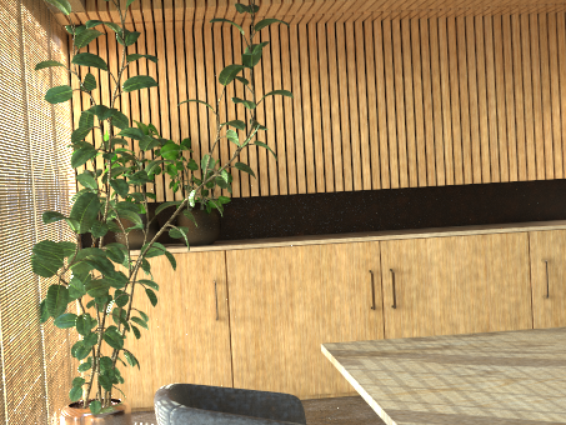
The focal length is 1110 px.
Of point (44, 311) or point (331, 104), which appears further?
point (331, 104)

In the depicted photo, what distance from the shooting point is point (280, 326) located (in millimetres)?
8797

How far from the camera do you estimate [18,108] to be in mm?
5962

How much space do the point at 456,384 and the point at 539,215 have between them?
18.9 ft

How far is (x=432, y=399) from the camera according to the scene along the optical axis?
13.3 ft

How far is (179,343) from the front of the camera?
8721 millimetres

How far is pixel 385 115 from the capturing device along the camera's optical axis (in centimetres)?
945

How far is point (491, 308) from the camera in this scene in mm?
8958

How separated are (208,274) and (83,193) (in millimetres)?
2481

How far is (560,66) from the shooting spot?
9588 mm

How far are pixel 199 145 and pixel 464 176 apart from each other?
229 cm

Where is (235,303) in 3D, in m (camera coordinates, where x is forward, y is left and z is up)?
(8.75, 0.38, -0.72)

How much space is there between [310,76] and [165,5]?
1741 mm

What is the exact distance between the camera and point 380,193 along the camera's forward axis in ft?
31.7

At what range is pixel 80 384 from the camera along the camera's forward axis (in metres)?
6.94

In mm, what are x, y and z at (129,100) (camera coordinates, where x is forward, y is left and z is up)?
(9432, 1309, 951)

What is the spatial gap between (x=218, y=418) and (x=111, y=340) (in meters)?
2.56

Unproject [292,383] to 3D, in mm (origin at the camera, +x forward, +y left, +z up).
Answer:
(8810, -79, -1359)

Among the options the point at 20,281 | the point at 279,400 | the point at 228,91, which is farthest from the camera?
the point at 228,91

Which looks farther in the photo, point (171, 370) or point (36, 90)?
point (171, 370)

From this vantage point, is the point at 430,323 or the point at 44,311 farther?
the point at 430,323

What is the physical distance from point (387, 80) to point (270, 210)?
1.50 metres

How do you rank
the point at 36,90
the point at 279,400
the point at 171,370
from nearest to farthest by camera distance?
the point at 279,400
the point at 36,90
the point at 171,370
